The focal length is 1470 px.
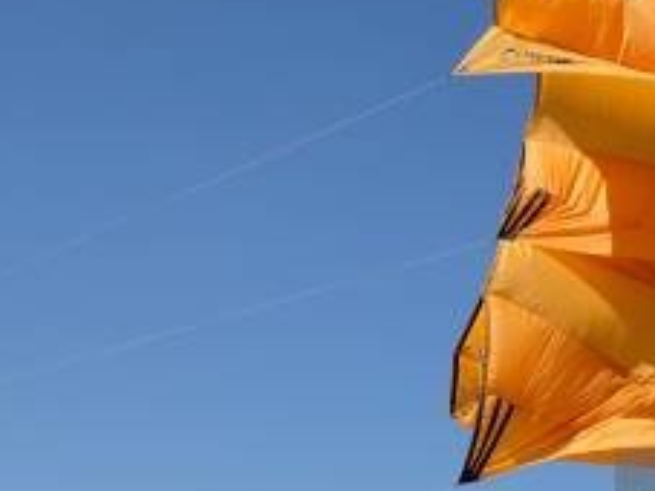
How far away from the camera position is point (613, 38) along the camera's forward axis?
12.4 metres

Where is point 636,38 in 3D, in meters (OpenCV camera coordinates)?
(2.62, -1.75, 12.44)

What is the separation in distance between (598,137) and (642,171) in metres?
0.50

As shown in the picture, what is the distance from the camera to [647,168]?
39.5 feet

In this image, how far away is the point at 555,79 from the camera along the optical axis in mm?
11828

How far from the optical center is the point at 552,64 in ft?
37.5

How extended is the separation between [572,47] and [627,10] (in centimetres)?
60

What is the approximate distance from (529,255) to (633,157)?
1.17 metres

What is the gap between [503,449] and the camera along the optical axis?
38.8 feet

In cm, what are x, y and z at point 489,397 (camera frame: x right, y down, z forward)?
(131, 123, 1185)

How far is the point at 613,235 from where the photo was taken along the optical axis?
1212 centimetres

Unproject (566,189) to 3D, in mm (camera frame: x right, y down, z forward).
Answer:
(1988, -470, 12158)

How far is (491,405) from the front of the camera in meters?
11.9

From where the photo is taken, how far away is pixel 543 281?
12031 mm

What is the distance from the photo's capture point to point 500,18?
12.6 m
